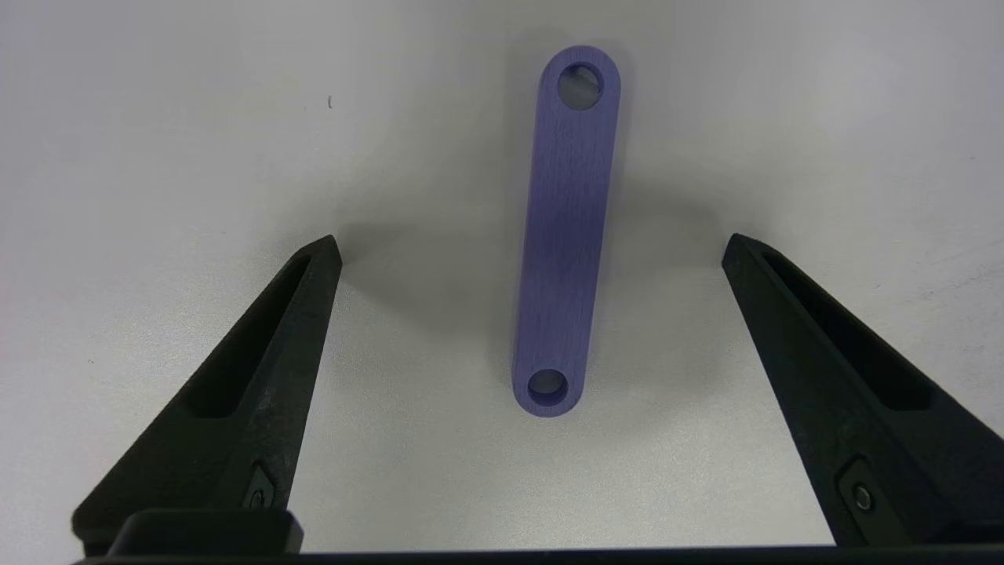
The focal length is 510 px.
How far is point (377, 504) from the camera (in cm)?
14.4
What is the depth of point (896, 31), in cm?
11.5
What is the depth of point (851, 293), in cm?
12.9
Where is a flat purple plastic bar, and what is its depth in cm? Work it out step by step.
Pixel: (567, 231)
Edges: (548, 417), (583, 46)
Size in pixels = sqrt((583 - 548)^2 + (417 - 46)^2) = 373 px
True size: about 8.7 cm
Depth = focal length * true size / size in pixels = 510 * 8.7 / 373 = 11.9 cm
